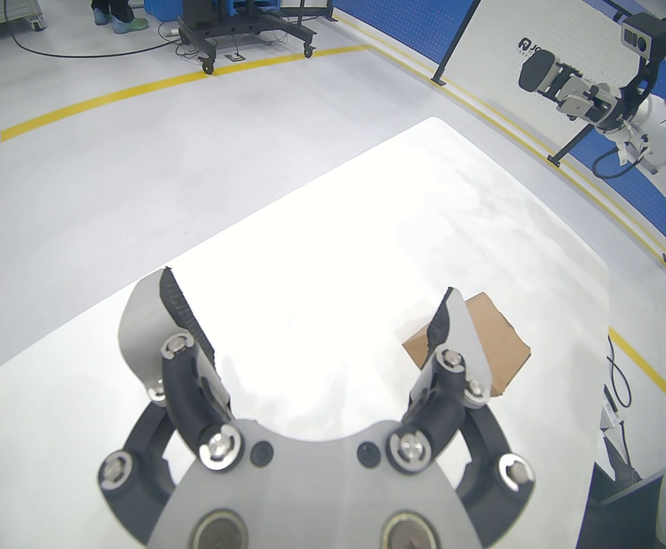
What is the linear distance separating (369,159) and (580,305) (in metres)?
0.512

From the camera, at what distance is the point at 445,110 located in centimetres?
225.9

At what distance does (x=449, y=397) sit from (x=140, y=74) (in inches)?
87.73

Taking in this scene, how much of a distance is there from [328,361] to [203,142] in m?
1.417

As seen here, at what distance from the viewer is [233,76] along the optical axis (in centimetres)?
165.5

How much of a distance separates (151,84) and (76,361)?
1.915m

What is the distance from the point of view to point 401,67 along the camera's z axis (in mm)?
2538

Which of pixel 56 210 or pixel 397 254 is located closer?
pixel 397 254

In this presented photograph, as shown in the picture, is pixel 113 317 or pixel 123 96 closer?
pixel 113 317

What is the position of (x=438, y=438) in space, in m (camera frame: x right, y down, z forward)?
(0.031, 0.041, 0.062)

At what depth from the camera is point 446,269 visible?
40.0cm

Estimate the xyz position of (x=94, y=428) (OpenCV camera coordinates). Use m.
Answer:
(-0.184, 0.123, 0.190)

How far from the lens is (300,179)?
51.79 inches

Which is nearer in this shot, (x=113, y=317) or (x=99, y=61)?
(x=113, y=317)

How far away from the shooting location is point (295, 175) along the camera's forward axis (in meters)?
1.321

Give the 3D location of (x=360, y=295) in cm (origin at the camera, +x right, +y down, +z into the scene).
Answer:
(5.6, 2.2, 33.2)

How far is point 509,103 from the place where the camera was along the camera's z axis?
2.268 metres

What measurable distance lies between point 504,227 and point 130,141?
157.1cm

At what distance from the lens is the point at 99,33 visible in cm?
162.7

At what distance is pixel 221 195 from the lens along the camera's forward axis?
3.731 feet

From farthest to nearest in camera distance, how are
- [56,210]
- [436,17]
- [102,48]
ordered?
[436,17] → [102,48] → [56,210]

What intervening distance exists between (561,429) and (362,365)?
317 mm

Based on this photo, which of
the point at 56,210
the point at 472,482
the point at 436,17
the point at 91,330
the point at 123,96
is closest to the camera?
the point at 472,482
